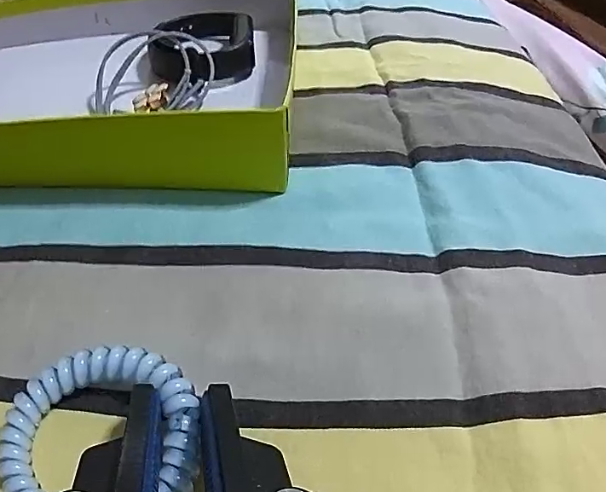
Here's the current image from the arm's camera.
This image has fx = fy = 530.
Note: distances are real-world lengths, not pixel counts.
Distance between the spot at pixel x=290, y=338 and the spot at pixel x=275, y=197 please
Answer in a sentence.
They're about 5.8 centimeters apart.

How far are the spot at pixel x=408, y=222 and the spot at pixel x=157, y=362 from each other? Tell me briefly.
Approximately 9.6 centimeters.

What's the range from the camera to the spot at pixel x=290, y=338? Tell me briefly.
14.5 centimeters or so.

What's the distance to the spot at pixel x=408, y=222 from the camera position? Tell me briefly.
17.8 centimeters.

